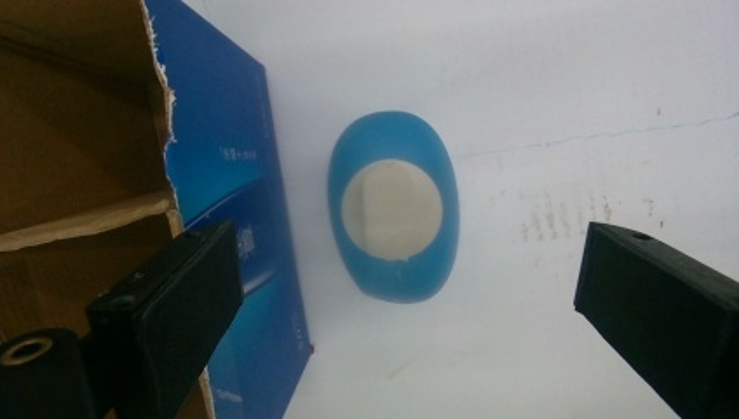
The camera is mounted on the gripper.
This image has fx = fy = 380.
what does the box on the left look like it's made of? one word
cardboard
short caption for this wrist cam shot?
Blue oval object between black gripper jaws
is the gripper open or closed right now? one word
open
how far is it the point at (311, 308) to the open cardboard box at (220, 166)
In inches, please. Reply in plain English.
The real-world distance between the point at (311, 308) and the open cardboard box at (220, 166) is approximately 6.8 in.
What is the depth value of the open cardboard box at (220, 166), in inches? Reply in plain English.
The open cardboard box at (220, 166) sits 7.8 in from the camera.
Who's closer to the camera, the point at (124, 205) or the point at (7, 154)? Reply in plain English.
Weighing the point at (124, 205) against the point at (7, 154) for camera distance, the nearer is the point at (7, 154).
